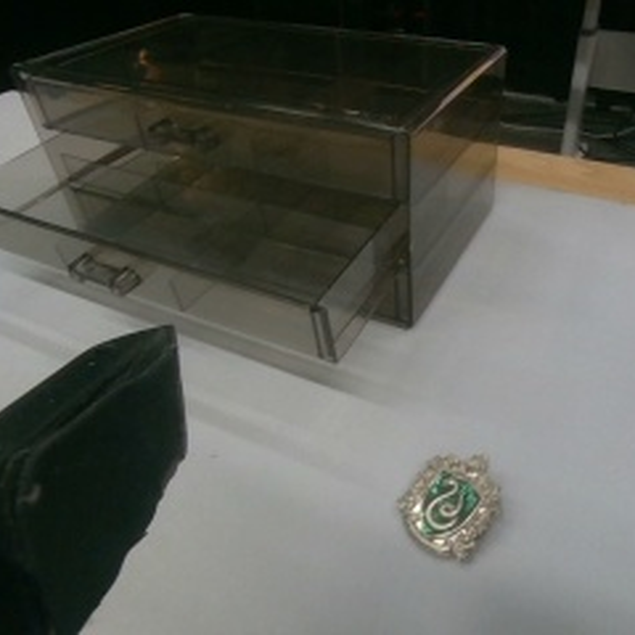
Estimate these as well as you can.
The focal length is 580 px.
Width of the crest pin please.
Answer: Best guess: 3.1 centimeters.
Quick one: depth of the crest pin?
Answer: About 20.8 centimeters.
